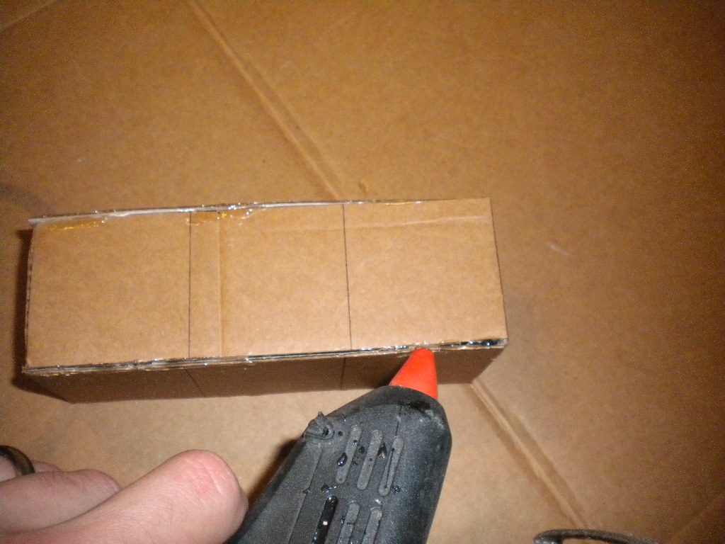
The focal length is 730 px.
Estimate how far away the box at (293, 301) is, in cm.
27.6
